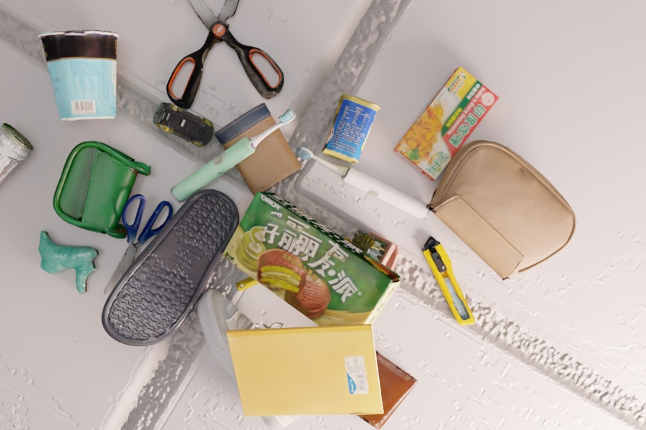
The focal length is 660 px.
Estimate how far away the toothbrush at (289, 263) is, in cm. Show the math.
Edges: (227, 255), (361, 273)
Real size across the line of sight: about 20.8 cm
Size in pixels = sqrt((361 - 227)^2 + (273 - 255)^2) = 135 px
Depth = focal length * real size / size in pixels = 660 * 20.8 / 135 = 101.7 cm
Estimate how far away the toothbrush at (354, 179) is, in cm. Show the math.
Edges: (298, 151), (427, 213)
Real size across the line of sight: about 21.8 cm
Size in pixels = sqrt((427 - 298)^2 + (213 - 151)^2) = 143 px
Depth = focal length * real size / size in pixels = 660 * 21.8 / 143 = 100.6 cm
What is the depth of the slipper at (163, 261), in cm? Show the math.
Edges: (229, 197), (120, 341)
Real size across the line of sight: about 27.3 cm
Size in pixels = sqrt((229 - 120)^2 + (341 - 197)^2) = 181 px
Depth = focal length * real size / size in pixels = 660 * 27.3 / 181 = 99.5 cm
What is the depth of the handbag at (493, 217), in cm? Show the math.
Edges: (452, 158), (554, 254)
Real size across the line of sight: about 20.8 cm
Size in pixels = sqrt((554 - 452)^2 + (254 - 158)^2) = 140 px
Depth = focal length * real size / size in pixels = 660 * 20.8 / 140 = 98.1 cm
